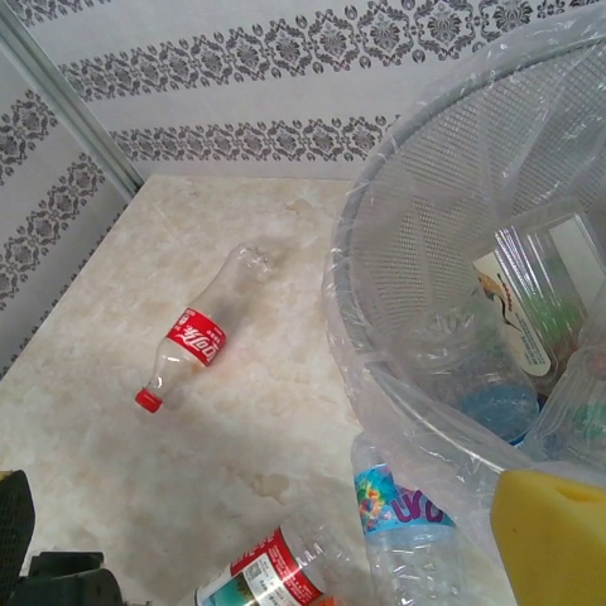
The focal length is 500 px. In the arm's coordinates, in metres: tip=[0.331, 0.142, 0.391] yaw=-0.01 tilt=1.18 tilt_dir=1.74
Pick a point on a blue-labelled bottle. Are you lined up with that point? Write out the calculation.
Blue-labelled bottle: pixel (400, 511)
Spot straight below the gripper: below the image
Gap right in the image ~ -0.022 m
Gap up in the image ~ 0.087 m
Image right, in the arm's axes = (cos(yaw), sin(yaw)) = (cos(-0.01), sin(-0.01)) = (1.000, -0.010)
Image up, in the arm's axes = (-sin(yaw), cos(yaw)) = (0.010, 1.000)
Move = gap right * image right + gap up * image up = -0.022 * (1.000, -0.010) + 0.087 * (0.010, 1.000) = (-0.021, 0.087) m
Goal = tip + move = (0.331, 0.142) + (-0.021, 0.087) = (0.310, 0.229) m
Length of the move = sqrt((-0.021)**2 + 0.087**2) = 0.089 m
Lined up (within 0.02 m)? 0.089 >= 0.02, so no
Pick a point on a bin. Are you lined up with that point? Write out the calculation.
Bin: pixel (423, 265)
Spot straight below the gripper: below the image
Gap right in the image ~ 0.042 m
Gap up in the image ~ 0.202 m
Image right, in the arm's axes = (cos(yaw), sin(yaw)) = (cos(-0.01), sin(-0.01)) = (1.000, -0.010)
Image up, in the arm's axes = (-sin(yaw), cos(yaw)) = (0.010, 1.000)
Move = gap right * image right + gap up * image up = 0.042 * (1.000, -0.010) + 0.202 * (0.010, 1.000) = (0.044, 0.202) m
Goal = tip + move = (0.331, 0.142) + (0.044, 0.202) = (0.375, 0.344) m
Length of the move = sqrt(0.044**2 + 0.202**2) = 0.207 m
Lined up (within 0.02 m)? 0.207 >= 0.02, so no
